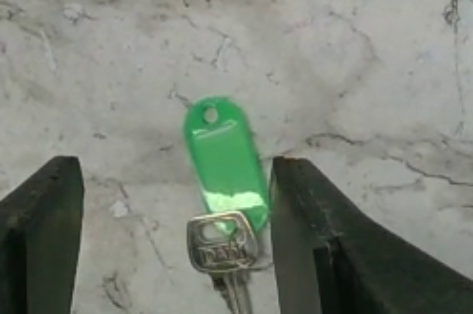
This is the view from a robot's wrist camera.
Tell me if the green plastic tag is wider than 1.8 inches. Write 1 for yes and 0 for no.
0
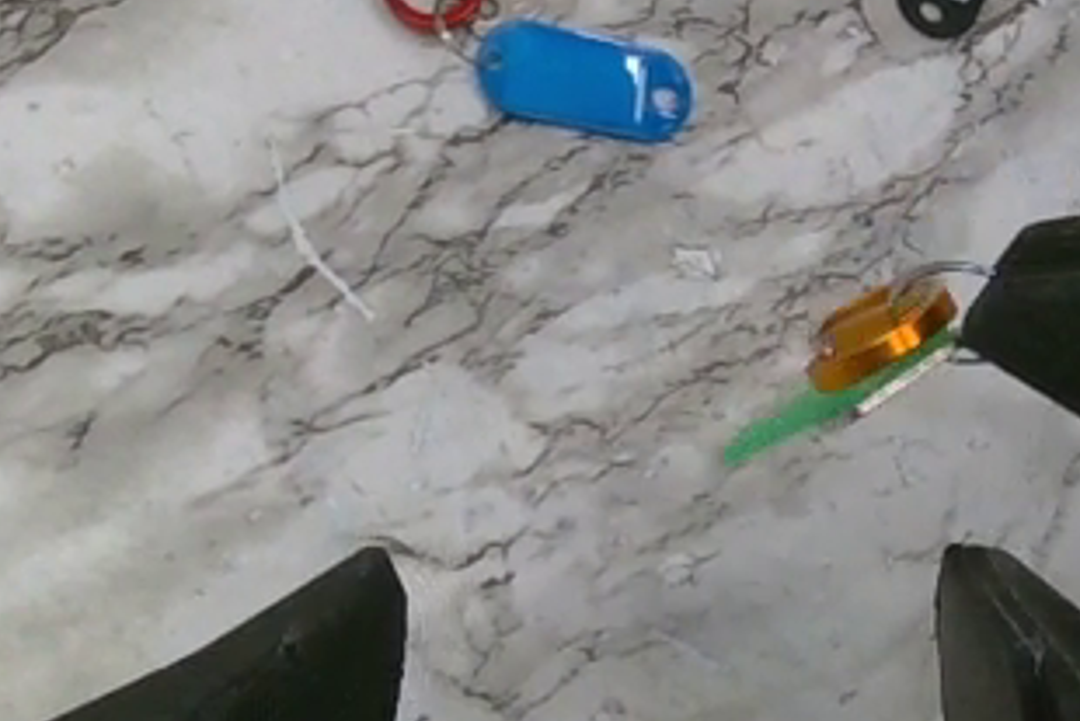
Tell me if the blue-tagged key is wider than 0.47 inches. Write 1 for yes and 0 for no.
1
